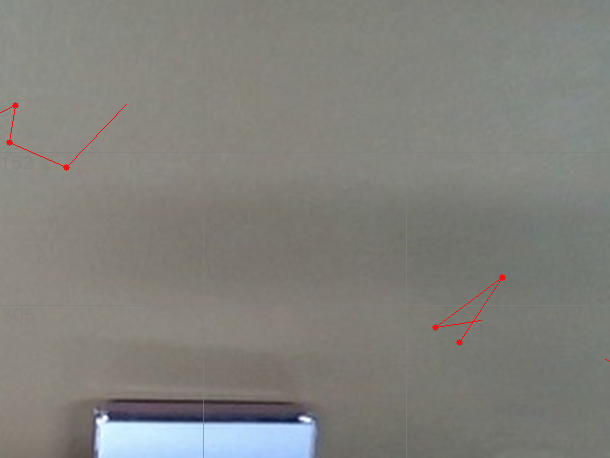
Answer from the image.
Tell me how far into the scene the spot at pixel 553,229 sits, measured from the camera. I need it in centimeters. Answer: 32.0 cm
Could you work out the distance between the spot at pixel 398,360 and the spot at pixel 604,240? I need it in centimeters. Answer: 8.2 cm
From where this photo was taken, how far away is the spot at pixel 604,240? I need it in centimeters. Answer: 32.5 cm
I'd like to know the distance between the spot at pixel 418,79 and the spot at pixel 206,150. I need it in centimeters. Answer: 7.3 cm
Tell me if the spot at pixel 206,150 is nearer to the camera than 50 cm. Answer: yep
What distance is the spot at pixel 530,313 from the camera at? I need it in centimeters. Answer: 32.3 cm
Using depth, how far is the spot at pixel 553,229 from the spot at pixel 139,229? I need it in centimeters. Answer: 14.3 cm
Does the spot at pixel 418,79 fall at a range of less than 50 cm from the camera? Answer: yep
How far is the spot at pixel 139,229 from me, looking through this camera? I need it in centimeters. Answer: 28.7 cm
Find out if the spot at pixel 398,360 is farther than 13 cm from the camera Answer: yep
